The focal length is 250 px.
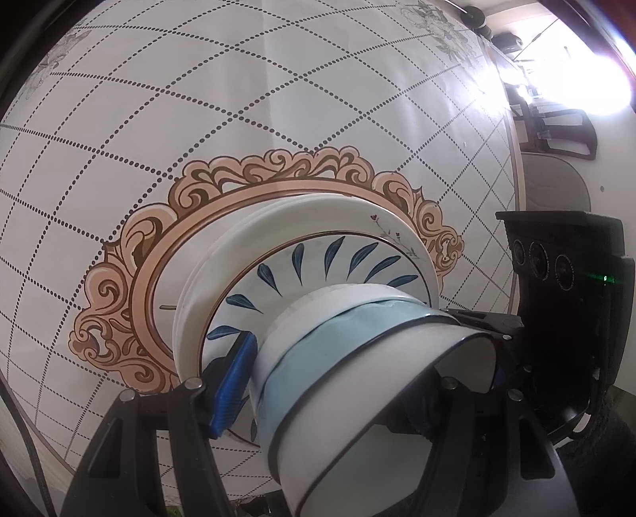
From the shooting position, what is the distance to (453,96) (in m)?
0.22

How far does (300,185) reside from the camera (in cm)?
17.2

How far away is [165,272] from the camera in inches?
5.72

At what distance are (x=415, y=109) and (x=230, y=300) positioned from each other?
245mm

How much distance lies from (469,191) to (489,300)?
0.617 feet

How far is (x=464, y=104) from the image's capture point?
0.23m

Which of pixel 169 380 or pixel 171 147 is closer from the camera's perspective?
pixel 171 147

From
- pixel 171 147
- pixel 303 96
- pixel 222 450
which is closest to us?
pixel 171 147

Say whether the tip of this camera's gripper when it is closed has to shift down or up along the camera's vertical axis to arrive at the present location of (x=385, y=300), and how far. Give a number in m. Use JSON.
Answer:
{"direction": "up", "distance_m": 0.021}

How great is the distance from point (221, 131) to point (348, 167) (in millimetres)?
102

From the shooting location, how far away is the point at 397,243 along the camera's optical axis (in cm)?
16.1

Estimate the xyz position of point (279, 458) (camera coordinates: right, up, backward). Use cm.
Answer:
(-1.6, -7.4, -7.4)

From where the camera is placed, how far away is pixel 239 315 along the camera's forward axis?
0.14 metres

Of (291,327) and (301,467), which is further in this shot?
(291,327)

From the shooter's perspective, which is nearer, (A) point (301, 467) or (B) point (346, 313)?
(A) point (301, 467)

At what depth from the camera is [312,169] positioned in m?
0.17

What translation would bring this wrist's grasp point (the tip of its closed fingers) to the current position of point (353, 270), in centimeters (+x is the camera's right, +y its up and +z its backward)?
(2.4, 3.5, -4.2)

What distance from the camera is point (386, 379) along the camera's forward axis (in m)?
0.07

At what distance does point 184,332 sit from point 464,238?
30.1 cm

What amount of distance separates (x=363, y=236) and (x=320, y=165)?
7.0cm

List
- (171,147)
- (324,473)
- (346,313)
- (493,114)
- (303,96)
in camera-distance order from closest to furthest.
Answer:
(324,473), (346,313), (171,147), (303,96), (493,114)

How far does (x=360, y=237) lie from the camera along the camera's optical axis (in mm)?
148

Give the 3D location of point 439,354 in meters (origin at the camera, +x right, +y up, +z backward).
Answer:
(0.041, -0.028, -0.072)

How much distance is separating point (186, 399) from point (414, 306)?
0.10 metres

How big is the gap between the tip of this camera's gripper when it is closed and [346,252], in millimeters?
58

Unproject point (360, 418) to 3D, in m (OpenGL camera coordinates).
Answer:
(0.013, -0.046, -0.065)

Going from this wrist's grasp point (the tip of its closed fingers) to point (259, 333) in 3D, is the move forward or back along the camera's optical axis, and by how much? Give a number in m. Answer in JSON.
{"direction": "forward", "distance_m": 0.026}
